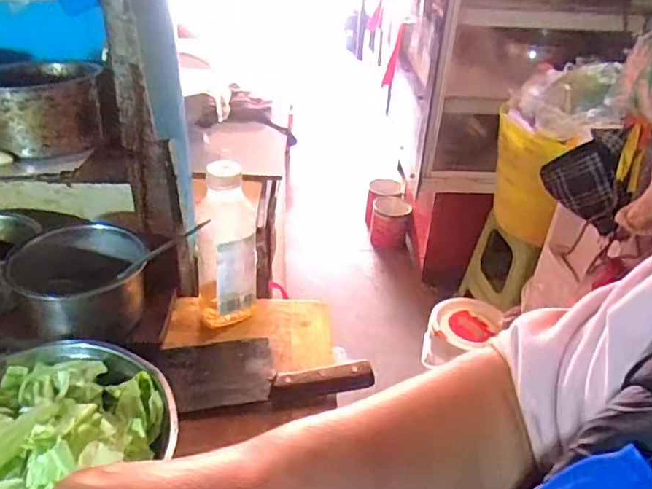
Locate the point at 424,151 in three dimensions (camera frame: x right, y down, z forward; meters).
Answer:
(0.308, -0.289, 1.832)

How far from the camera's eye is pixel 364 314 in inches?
78.51

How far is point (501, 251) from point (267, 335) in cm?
135.0

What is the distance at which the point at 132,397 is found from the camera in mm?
548

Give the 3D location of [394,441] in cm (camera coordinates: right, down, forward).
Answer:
(3.6, 10.5, 30.9)

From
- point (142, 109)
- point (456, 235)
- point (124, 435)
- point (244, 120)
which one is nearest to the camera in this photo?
point (124, 435)

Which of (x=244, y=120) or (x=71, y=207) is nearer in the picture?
(x=71, y=207)

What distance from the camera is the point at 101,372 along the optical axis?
58.1cm

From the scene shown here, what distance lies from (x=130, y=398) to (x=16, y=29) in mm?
428

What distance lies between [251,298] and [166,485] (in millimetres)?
488

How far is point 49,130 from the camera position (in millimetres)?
574

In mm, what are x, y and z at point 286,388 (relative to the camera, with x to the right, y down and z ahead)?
(-42, 157, 629)

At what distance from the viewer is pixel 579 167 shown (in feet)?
3.727

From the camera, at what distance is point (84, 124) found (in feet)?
2.041

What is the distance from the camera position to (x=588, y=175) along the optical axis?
113.3 cm

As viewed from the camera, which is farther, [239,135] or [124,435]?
[239,135]

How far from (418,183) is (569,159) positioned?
0.747 metres

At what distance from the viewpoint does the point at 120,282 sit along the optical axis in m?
0.641

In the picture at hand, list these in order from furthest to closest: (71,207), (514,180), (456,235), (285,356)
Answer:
(456,235)
(514,180)
(71,207)
(285,356)

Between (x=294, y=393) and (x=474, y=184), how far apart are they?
134.7cm

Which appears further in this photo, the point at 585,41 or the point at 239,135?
the point at 585,41

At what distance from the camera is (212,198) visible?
660 mm

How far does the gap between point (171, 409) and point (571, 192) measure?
2.991 ft
